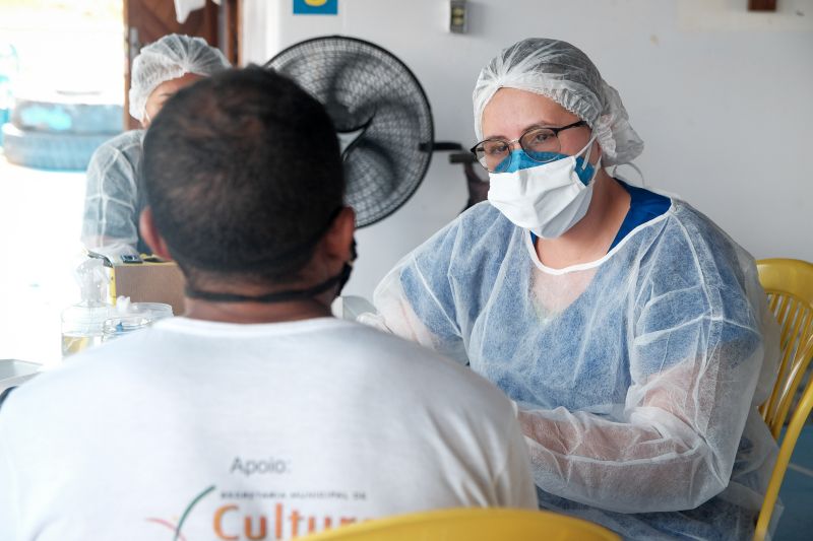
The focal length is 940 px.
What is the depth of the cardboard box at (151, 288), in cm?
188.4
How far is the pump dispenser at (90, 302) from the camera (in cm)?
172.0
